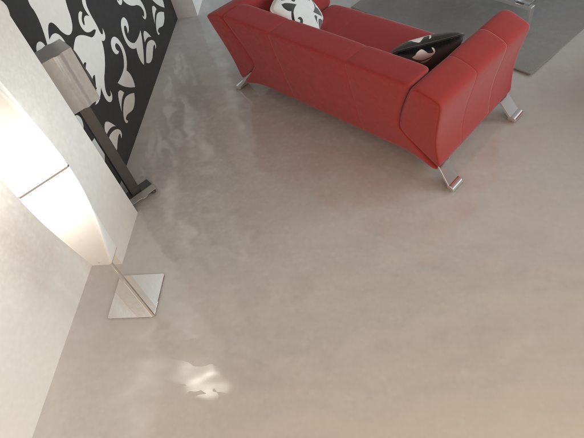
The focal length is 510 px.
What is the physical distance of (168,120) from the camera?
3.87 metres

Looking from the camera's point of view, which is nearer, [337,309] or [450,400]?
[450,400]

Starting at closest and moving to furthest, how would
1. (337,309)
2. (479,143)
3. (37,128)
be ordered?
(37,128), (337,309), (479,143)

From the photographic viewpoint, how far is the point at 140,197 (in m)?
3.34

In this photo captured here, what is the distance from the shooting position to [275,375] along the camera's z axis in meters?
2.47

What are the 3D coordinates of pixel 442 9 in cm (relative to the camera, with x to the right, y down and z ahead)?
(124, -171, 414)

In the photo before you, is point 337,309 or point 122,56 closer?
point 337,309

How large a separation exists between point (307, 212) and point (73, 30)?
1.80m

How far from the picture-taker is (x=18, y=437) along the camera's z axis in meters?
2.39

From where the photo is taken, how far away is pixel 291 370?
2.47 m

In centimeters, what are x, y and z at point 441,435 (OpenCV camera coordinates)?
(64, 93, 217)

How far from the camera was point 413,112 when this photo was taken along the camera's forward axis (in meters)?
2.65

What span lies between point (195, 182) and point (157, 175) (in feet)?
1.03

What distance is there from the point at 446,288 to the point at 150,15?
129 inches

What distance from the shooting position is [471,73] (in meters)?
2.57

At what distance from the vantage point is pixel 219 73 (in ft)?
13.6

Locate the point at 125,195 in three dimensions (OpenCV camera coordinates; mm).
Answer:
(-1043, -144, 3163)

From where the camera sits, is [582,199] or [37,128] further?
[582,199]

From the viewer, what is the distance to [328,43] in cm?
285

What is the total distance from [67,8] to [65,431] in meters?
2.38

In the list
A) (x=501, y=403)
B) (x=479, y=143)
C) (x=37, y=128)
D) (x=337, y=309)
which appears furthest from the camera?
(x=479, y=143)

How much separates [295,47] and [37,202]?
5.42 ft

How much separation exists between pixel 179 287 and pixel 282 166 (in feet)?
3.45
